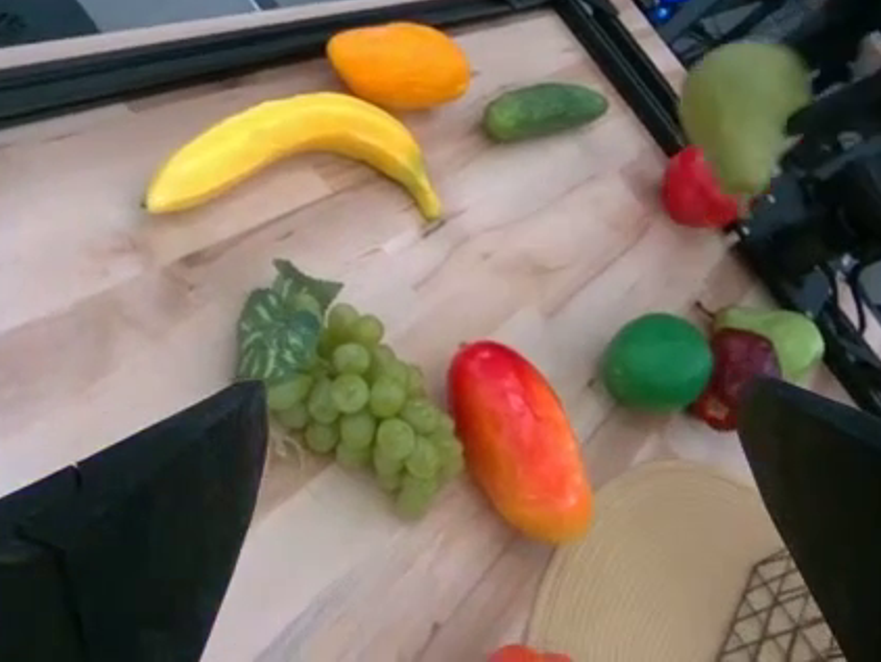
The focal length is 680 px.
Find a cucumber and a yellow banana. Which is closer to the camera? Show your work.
Cucumber: pixel (541, 109), depth: about 55.6 cm
Yellow banana: pixel (332, 122), depth: about 41.3 cm
Comparison: 41.3 < 55.6
Closer to the camera: yellow banana
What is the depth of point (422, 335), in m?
0.420
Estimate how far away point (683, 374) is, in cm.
46.9
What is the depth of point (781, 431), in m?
0.095
